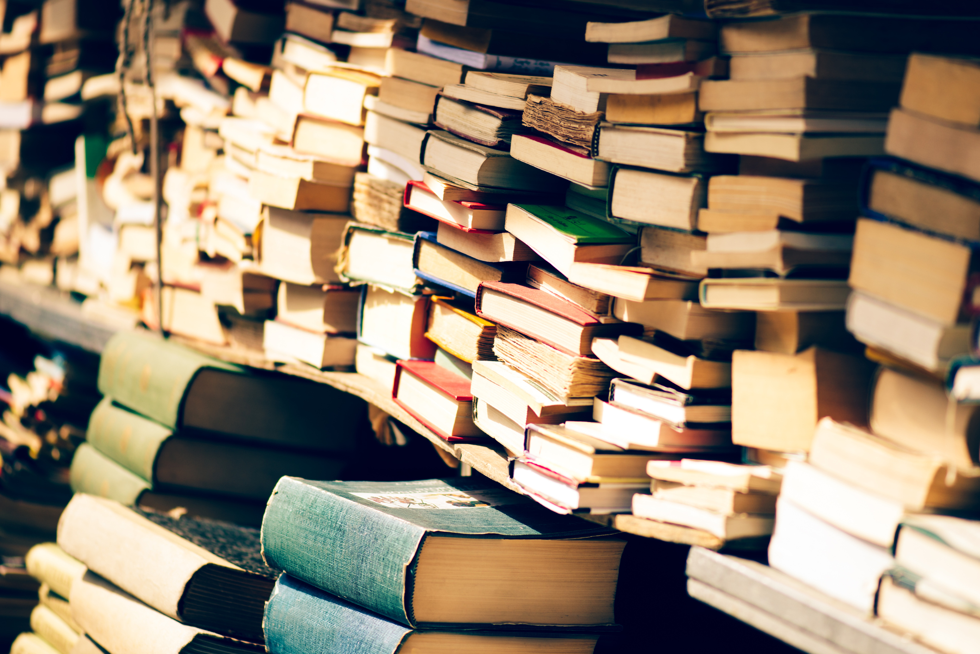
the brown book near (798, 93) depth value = 1.18 m.
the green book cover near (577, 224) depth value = 1.41 m.
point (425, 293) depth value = 1.67 m.
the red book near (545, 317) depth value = 1.42 m.
